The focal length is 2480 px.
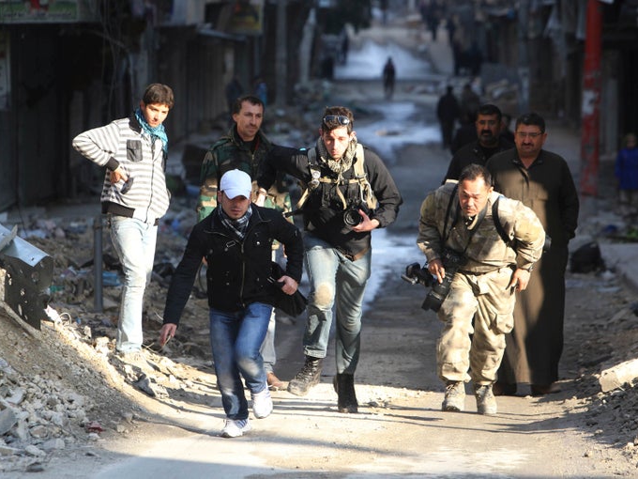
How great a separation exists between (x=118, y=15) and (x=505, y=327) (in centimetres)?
2002

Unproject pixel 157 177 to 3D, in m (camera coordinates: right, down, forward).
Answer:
(-1.11, -0.43, 17.06)

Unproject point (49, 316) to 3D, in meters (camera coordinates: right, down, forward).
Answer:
(-1.81, 0.52, 16.70)

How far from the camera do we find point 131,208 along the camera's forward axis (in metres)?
16.7

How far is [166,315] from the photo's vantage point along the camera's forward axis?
13.6 meters

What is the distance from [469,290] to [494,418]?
87 centimetres

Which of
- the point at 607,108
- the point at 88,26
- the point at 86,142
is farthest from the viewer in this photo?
the point at 607,108

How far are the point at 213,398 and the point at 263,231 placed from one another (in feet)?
11.1

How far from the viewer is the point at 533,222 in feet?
50.7

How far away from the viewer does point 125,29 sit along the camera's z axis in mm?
37875

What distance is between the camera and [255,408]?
14352 millimetres

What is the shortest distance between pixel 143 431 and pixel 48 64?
25.7 metres

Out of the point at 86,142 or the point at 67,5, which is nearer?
the point at 86,142

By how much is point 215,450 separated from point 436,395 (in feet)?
14.3

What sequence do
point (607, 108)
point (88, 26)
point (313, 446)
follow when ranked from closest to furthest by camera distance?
1. point (313, 446)
2. point (88, 26)
3. point (607, 108)

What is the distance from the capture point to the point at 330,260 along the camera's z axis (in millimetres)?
15727

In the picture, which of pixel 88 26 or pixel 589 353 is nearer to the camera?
pixel 589 353

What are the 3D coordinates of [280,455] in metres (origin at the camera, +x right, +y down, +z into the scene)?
(-0.21, 1.16, 13.32)

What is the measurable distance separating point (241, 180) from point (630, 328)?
9295 millimetres

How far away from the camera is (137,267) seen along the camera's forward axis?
54.6 ft

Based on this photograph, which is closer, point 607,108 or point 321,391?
point 321,391

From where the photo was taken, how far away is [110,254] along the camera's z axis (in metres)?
24.7

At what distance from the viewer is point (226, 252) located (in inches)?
538
